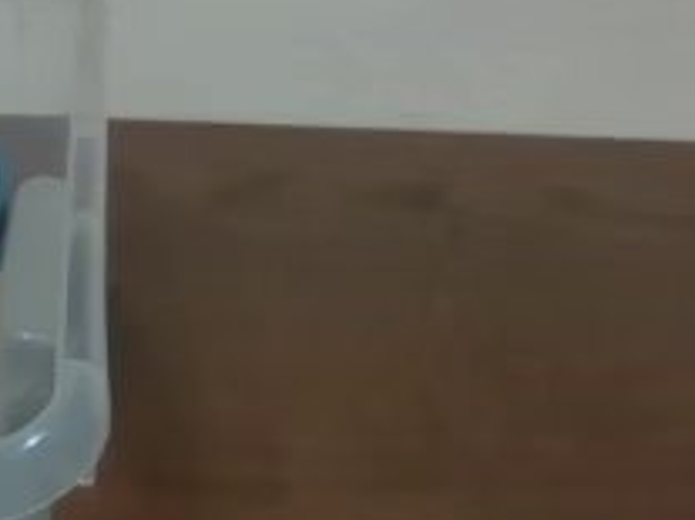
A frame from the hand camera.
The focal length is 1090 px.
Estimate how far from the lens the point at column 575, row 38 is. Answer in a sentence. The point at column 575, row 38 is at a depth of 24.1 in.
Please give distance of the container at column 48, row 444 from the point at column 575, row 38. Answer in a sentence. Measured point to point, the container at column 48, row 444 and the point at column 575, row 38 are 19.7 in apart.
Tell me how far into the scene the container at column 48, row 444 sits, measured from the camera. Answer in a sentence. The distance between the camera and the container at column 48, row 444 comes out to 6.3 in.
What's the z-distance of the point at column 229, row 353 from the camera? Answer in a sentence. Looking through the camera, the point at column 229, row 353 is about 16.6 in away.
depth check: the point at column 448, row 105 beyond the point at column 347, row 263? Yes.
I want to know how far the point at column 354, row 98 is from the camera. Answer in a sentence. The z-distance from the camera to the point at column 354, row 98 is 24.3 in.
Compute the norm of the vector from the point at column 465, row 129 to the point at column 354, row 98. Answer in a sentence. distance from the point at column 465, row 129 to the point at column 354, row 98 is roughly 2.5 in
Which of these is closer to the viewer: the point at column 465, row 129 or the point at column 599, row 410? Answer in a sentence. When the point at column 465, row 129 and the point at column 599, row 410 are compared by distance to the camera, the closer is the point at column 599, row 410.
